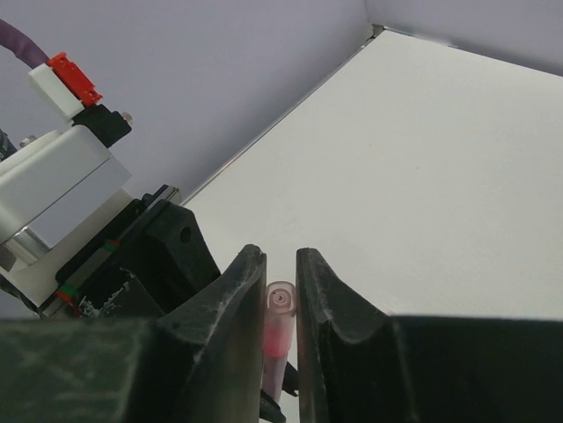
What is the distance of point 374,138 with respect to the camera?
0.605 metres

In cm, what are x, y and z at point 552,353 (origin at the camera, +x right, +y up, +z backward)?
(2.3, -1.2, -3.1)

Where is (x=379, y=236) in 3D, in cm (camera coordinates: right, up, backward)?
(13.1, -3.3, -50.4)

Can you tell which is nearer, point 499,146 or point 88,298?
point 88,298

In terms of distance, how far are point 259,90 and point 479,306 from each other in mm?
539

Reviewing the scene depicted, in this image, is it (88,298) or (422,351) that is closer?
(422,351)

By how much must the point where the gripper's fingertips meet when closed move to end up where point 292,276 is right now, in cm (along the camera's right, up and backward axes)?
(1.5, -7.1, -37.4)

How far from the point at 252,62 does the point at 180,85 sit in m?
0.142

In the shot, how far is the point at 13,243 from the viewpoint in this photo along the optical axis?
0.360ft

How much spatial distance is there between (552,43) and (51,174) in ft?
2.122

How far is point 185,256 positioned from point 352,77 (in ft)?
2.054

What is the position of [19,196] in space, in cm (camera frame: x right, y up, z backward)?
(-7.5, 0.4, -10.9)

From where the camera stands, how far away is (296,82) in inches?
30.57

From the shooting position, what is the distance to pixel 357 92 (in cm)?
68.2

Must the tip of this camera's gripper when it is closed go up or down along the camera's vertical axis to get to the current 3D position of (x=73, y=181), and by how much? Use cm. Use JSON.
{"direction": "up", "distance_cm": 2.7}

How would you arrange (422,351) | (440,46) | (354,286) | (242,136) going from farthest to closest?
(242,136)
(440,46)
(354,286)
(422,351)

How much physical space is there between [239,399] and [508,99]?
0.618 m

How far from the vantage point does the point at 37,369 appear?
31 mm

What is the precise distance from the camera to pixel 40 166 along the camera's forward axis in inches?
4.46

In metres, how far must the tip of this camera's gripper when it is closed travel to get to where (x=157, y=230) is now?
0.059

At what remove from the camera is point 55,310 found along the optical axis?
148mm

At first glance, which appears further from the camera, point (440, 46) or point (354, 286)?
point (440, 46)

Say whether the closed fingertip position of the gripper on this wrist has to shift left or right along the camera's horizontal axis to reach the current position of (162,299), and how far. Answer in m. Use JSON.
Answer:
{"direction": "left", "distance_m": 0.058}

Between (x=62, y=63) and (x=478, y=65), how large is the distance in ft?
2.124

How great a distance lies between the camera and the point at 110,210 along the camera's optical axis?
0.549 ft

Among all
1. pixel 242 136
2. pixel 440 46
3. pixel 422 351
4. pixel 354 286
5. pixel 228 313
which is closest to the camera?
pixel 422 351

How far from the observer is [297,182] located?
2.018ft
